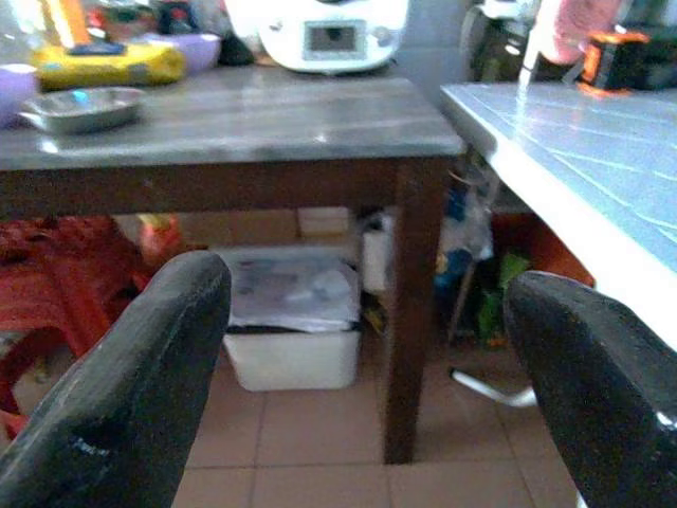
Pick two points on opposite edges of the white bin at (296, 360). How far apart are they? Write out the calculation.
Actual size ≈ 28.5 cm
Edge pixels: (232, 362), (357, 360)
Size in pixels = √((357 - 232)² + (362 - 360)²) = 125 px
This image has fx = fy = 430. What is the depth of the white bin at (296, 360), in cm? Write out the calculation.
Distance = focal length · actual size / size in pixels = 430 · 28.5 / 125 = 98.0 cm
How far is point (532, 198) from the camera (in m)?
0.458
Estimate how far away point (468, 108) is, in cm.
65.4
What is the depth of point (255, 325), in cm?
90.2
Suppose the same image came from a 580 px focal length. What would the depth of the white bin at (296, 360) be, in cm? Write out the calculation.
Distance = focal length · actual size / size in pixels = 580 · 28.5 / 125 = 132.2 cm
